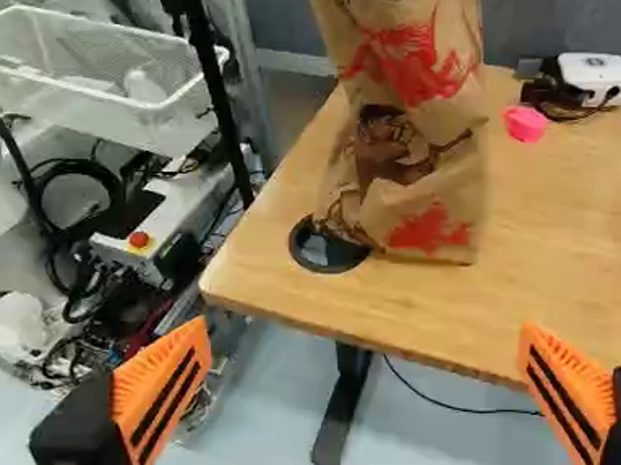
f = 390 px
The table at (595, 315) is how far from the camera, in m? approximately 0.336 m
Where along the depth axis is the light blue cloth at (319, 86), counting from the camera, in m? not found
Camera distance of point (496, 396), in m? approximately 0.943 m
